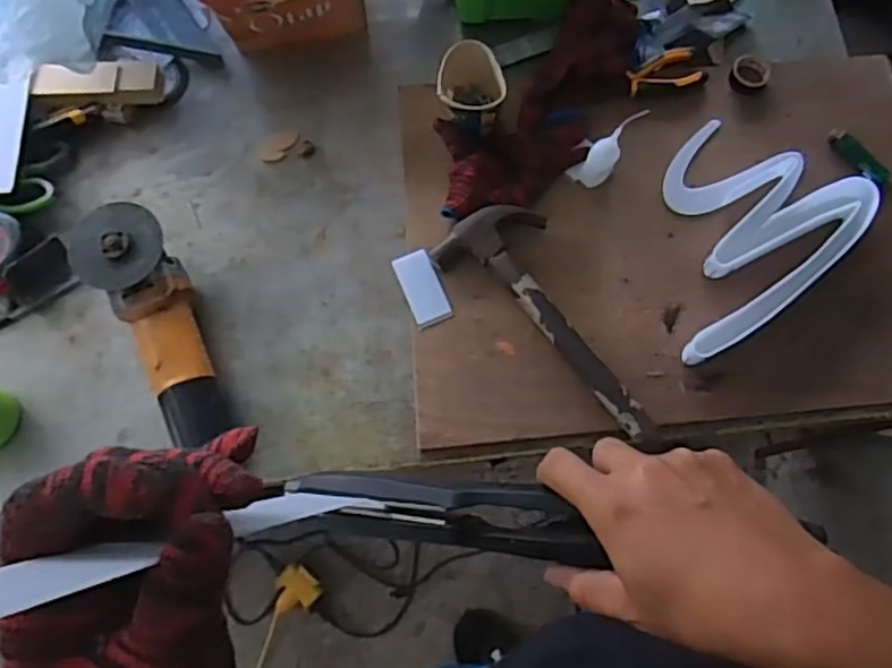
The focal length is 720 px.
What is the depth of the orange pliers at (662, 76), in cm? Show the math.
Opposite edges: (628, 81), (704, 69)
Actual span parallel to the image plane ≈ 9.1 cm
Span in pixels = sqrt((704 - 628)^2 + (81 - 69)^2) = 77 px
Depth = focal length * actual span / span in pixels = 720 * 9.1 / 77 = 85.1 cm
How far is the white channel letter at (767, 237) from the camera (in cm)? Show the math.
Opposite edges: (712, 120), (712, 358)
Actual span parallel to the image plane ≈ 25.4 cm
Span in pixels = 358 - 120 = 238 px
Depth = focal length * actual span / span in pixels = 720 * 25.4 / 238 = 76.8 cm
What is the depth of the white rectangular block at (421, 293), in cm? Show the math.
Opposite edges: (408, 253), (437, 324)
Actual span parallel to the image plane ≈ 8.1 cm
Span in pixels = sqrt((437 - 408)^2 + (324 - 253)^2) = 77 px
Depth = focal length * actual span / span in pixels = 720 * 8.1 / 77 = 75.7 cm
